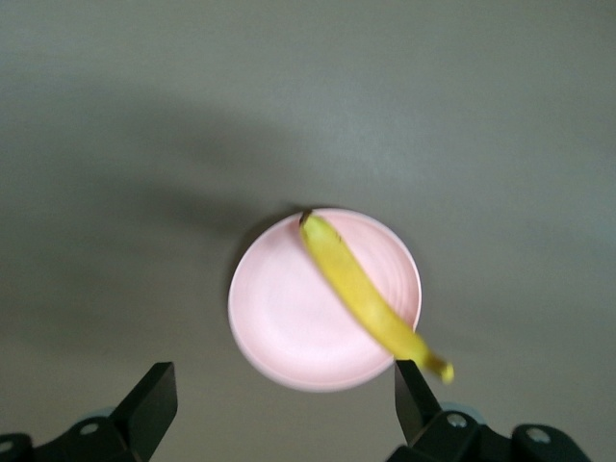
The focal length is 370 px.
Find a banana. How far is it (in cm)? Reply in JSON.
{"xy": [361, 299], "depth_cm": 37.2}
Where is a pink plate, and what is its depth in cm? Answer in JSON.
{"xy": [280, 319], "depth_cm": 39.9}
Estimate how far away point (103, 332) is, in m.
0.40
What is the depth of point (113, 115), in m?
0.35
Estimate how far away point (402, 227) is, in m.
0.39
